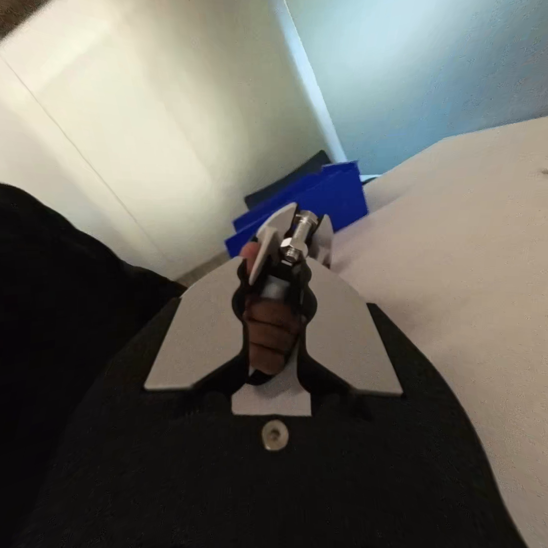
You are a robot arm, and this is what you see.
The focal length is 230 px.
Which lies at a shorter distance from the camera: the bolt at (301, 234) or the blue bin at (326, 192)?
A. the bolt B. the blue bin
A
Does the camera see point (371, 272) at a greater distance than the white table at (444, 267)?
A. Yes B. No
A
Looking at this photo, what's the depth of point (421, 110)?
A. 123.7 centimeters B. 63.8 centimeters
B
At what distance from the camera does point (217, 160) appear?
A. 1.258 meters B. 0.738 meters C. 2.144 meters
A
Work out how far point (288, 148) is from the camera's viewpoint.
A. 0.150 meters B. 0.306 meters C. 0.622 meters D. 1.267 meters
D
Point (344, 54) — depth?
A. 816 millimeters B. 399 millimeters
A
